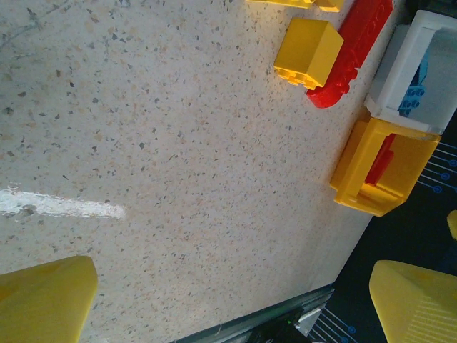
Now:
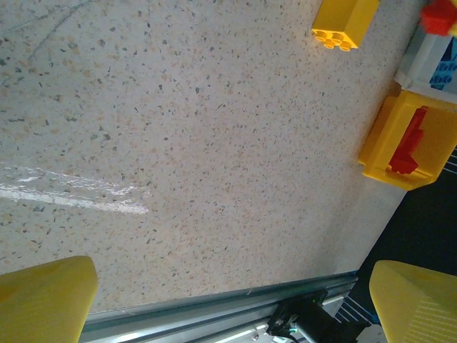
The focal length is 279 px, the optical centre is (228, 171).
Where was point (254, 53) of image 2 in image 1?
[208, 99]
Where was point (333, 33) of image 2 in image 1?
[295, 73]
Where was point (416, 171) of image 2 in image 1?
[388, 191]
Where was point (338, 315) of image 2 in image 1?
[314, 329]
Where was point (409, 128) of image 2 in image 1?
[380, 152]
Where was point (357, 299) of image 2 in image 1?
[333, 310]
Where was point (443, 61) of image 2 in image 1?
[411, 86]
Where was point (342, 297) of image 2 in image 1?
[319, 309]
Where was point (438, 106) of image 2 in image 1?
[406, 134]
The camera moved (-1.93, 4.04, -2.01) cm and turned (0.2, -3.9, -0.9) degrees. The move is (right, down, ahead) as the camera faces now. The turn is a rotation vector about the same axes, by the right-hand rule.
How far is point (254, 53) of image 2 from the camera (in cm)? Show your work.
Match in image 1: (208, 99)
Lens distortion: small
Without the rotation = (208, 99) rotated by (-0.2, 3.9, 0.9) degrees = (228, 100)
Disparity in y = 100 - 53 = 47 px
Pixels from centre = 100 - 171 = -71 px
Depth = (focal length · move down - pixels from centre · move ahead) / disparity = (279 · 4.04 - (-71) · (-2.01)) / 47 = (1127.16 - 142.71) / 47 = 984.45 / 47 = 20.9 cm
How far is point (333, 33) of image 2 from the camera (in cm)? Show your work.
Match in image 1: (295, 73)
Lens distortion: small
Without the rotation = (295, 73) rotated by (-0.2, 3.9, 0.9) degrees = (317, 73)
Disparity in y = 73 - 33 = 40 px
Pixels from centre = 73 - 171 = -98 px
Depth = (focal length · move down - pixels from centre · move ahead) / disparity = (279 · 4.04 - (-98) · (-2.01)) / 40 = (1127.16 - 196.98) / 40 = 930.18 / 40 = 23.3 cm
